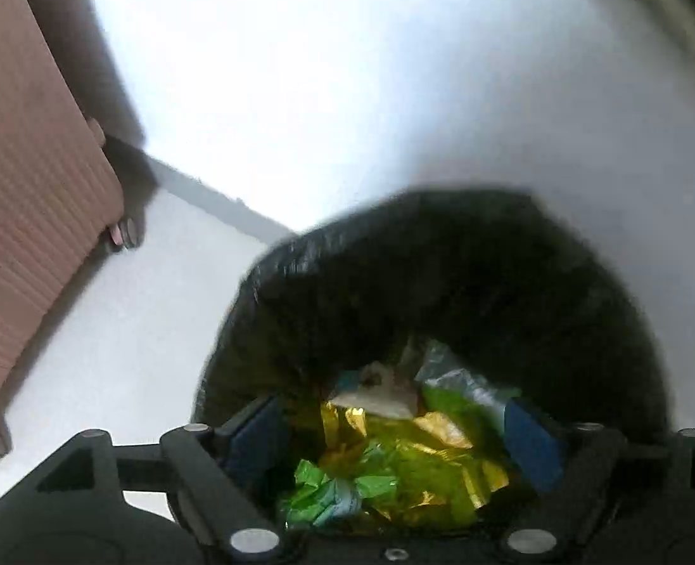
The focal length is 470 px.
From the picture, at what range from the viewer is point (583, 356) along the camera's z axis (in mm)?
303

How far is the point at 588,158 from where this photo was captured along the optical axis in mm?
297

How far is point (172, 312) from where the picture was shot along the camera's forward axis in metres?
0.66

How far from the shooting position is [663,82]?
0.21 metres

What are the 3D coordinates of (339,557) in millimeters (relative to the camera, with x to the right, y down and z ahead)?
(-2, 39, 60)

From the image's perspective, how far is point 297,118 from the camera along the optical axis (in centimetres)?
43.6

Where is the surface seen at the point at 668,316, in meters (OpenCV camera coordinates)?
(0.296, 0.031, 0.367)

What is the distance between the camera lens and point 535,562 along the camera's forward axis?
53mm

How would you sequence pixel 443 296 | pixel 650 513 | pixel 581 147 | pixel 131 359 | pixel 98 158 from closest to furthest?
pixel 650 513, pixel 581 147, pixel 443 296, pixel 98 158, pixel 131 359

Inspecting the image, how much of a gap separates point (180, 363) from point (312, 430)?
0.35 meters

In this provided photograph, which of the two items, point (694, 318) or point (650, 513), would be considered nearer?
point (650, 513)

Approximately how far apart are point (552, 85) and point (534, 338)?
181mm

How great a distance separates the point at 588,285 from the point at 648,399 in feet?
0.28

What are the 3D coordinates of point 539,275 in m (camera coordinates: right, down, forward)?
(0.126, -0.005, 0.296)

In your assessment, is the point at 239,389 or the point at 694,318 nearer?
the point at 239,389

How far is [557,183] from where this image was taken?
333 mm

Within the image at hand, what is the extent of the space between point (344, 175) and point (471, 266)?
8.08 inches

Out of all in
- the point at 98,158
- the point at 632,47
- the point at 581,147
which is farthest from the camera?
the point at 98,158

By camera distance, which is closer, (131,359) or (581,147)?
(581,147)

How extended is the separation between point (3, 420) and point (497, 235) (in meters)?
0.73

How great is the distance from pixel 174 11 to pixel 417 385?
0.42 m

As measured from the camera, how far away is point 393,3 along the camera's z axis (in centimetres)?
27.7

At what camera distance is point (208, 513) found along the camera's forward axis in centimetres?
6.7
